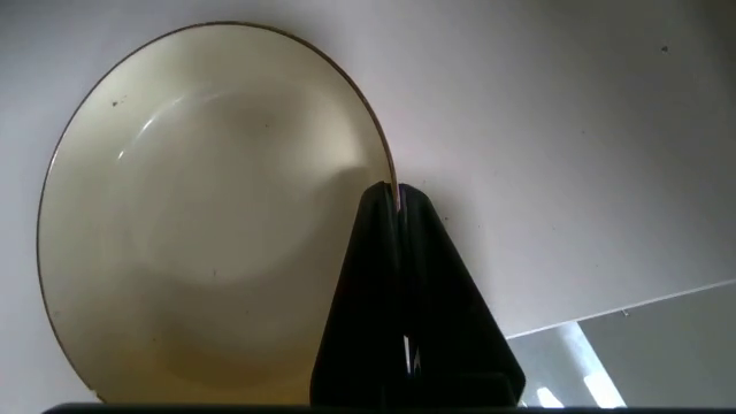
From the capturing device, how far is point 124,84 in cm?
16.4

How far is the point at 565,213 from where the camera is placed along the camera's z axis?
0.15 meters

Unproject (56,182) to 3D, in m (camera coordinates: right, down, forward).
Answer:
(-0.135, -0.011, 0.163)

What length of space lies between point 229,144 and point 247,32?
0.05 meters

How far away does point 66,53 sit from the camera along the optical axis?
217 millimetres

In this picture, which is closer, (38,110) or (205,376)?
(205,376)

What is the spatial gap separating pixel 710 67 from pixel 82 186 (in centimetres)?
26.5

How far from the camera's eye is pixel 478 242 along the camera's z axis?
6.00 inches

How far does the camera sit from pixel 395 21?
17.8cm

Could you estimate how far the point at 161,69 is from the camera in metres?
0.16

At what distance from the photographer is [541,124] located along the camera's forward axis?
0.15 m

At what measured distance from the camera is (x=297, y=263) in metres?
0.17

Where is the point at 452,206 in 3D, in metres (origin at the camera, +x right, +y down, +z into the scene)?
(0.036, 0.000, 0.157)

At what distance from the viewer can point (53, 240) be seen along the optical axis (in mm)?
162

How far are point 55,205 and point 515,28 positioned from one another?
215mm

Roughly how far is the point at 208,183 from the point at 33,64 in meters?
0.15

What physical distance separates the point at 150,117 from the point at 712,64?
0.771 feet

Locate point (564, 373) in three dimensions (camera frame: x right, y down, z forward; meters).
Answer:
(0.073, 0.062, 0.139)

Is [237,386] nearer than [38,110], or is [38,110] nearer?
[237,386]

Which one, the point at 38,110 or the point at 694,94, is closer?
the point at 694,94

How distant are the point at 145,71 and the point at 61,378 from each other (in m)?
0.15
